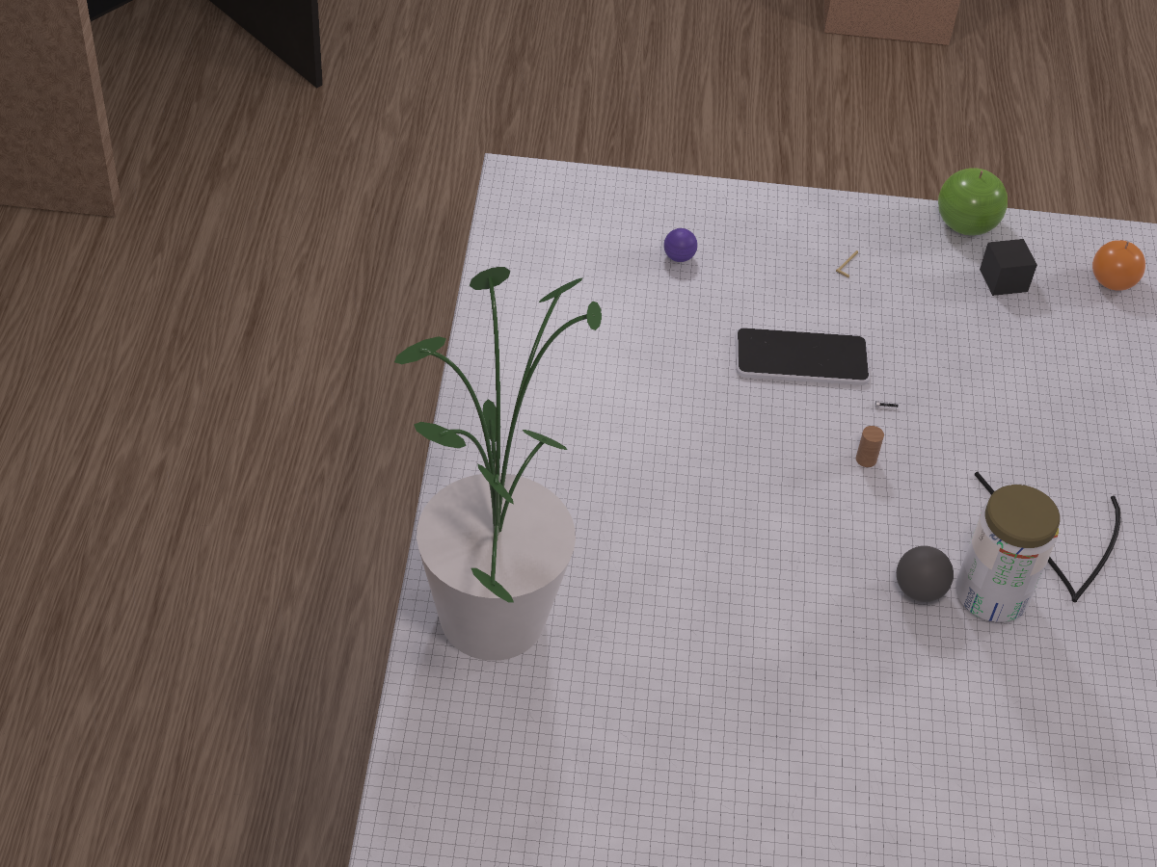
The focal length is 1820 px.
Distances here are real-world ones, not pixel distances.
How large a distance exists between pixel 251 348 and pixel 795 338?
3.858ft

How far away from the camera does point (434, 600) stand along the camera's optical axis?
1.735 m

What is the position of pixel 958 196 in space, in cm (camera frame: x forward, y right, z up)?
(215.8, 45.1, 28.2)

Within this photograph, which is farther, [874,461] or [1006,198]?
[1006,198]

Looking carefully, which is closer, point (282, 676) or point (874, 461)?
point (874, 461)

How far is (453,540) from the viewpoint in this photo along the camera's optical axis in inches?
66.39

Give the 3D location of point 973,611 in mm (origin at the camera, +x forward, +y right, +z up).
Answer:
(1822, 396, -178)

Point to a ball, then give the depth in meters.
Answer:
(925, 573), 1.798 meters

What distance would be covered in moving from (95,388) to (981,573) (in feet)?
5.244

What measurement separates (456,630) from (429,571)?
0.087 m

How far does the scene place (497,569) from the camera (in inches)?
65.64

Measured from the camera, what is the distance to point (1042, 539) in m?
1.728

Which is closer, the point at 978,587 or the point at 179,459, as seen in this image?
the point at 978,587

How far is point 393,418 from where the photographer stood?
286.4cm

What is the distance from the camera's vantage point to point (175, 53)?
11.261 feet

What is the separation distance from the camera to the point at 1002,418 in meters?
2.011

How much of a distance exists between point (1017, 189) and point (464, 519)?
75.86 inches

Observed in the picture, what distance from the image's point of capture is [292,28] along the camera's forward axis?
131.55 inches
